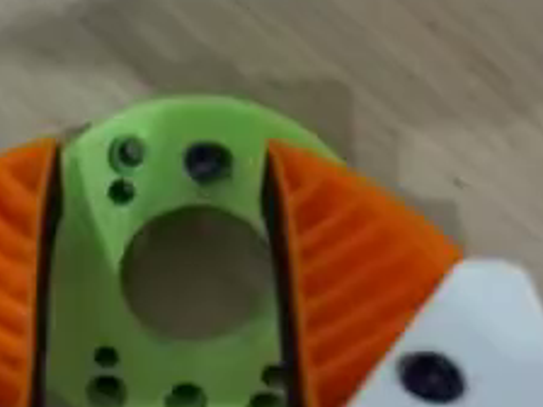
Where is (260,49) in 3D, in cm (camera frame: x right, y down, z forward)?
(-0.3, -3.8, 22.0)

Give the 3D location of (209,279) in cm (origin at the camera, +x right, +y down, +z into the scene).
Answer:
(-1.6, 1.9, 22.5)

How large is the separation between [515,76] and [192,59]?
8.0cm

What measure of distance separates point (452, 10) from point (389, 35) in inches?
0.65

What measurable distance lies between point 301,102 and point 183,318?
62 millimetres

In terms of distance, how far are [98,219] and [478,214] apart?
0.096m

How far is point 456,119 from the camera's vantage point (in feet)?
0.750

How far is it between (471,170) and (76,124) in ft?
0.326

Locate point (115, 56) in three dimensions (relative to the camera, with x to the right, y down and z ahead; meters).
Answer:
(-0.039, -0.037, 0.216)

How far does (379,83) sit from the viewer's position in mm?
225

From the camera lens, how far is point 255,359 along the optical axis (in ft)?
0.685

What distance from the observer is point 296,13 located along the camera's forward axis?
22.0 centimetres

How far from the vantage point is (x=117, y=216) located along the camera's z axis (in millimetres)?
200

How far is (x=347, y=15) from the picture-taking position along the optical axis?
222mm

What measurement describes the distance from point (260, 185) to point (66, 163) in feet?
0.145

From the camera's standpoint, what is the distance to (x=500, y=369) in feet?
0.451

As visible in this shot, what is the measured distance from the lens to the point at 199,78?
220 mm

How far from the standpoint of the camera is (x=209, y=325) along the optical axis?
22.7 cm
